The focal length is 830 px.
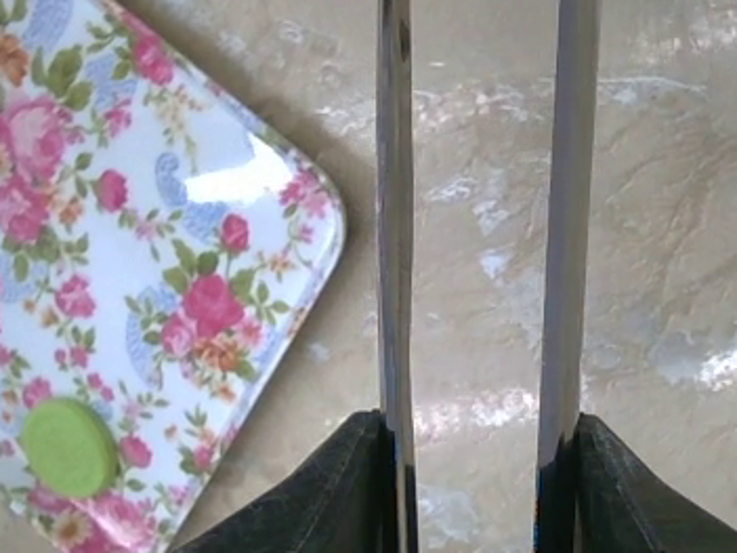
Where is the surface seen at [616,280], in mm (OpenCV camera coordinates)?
(77, 1, 251)

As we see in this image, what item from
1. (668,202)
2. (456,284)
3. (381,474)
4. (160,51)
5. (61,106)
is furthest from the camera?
(61,106)

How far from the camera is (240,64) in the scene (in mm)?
296

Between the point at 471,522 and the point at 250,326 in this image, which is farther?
the point at 250,326

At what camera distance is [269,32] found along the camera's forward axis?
0.288 meters

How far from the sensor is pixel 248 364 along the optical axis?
31.7 centimetres

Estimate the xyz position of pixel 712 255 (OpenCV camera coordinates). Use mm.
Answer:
(103, -7, 237)

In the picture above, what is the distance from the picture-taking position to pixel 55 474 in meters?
0.364

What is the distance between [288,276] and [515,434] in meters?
0.097

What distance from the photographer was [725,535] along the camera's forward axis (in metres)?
0.085

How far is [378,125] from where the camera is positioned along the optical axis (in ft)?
0.900

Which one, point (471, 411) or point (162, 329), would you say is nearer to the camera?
point (471, 411)

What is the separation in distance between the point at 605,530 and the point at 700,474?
17.3 centimetres

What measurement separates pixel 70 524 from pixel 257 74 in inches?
8.33

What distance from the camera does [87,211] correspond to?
0.335m

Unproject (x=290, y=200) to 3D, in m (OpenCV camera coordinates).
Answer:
(-0.026, -0.026, 0.294)

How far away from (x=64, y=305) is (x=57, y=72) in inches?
3.54

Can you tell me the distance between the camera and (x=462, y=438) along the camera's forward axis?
28.7cm

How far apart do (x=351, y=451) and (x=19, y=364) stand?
0.285m

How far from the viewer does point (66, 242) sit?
1.125 feet

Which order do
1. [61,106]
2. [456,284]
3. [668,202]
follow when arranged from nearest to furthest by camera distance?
[668,202], [456,284], [61,106]

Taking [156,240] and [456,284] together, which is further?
[156,240]

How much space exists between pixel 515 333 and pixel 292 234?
8.5 cm
